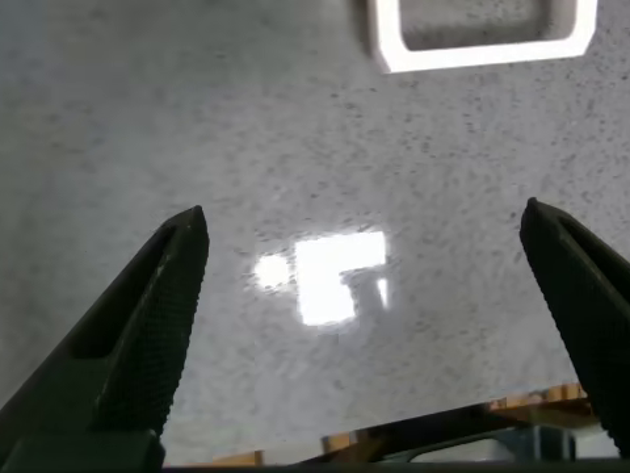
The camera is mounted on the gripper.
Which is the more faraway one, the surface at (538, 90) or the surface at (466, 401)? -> surface at (466, 401)
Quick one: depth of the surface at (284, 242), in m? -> 0.323
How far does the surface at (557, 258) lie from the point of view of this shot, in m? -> 0.099
